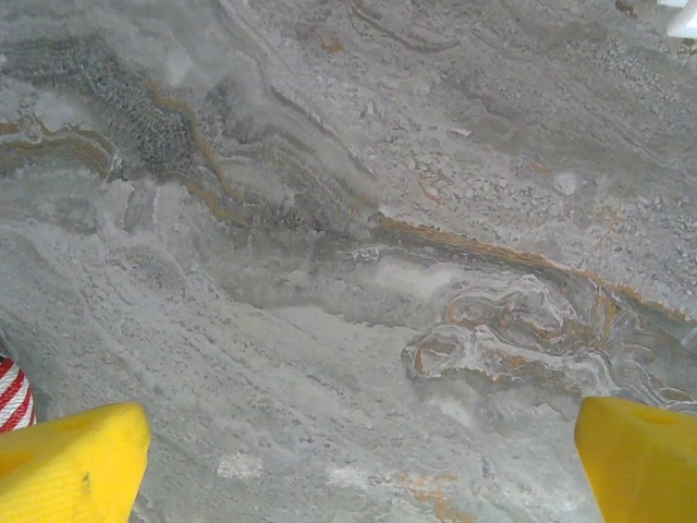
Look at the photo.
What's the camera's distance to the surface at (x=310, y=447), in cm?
19.3 centimetres
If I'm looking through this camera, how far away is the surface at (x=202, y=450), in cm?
19.0 centimetres
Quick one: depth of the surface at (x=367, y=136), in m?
0.187 metres
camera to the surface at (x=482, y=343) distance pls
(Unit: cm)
19.5 centimetres
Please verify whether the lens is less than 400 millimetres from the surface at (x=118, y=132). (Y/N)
Y
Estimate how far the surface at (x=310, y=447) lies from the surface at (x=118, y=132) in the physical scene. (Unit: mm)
161 millimetres
